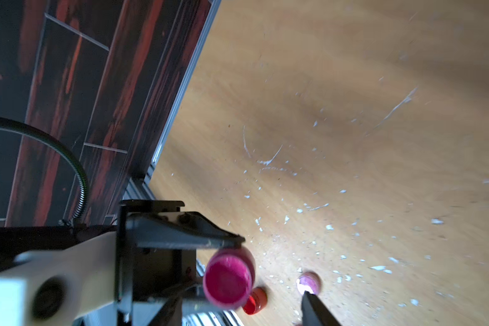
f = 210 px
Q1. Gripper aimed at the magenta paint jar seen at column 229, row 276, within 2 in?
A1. yes

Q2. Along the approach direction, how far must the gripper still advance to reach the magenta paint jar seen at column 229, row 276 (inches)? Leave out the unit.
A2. 1.2

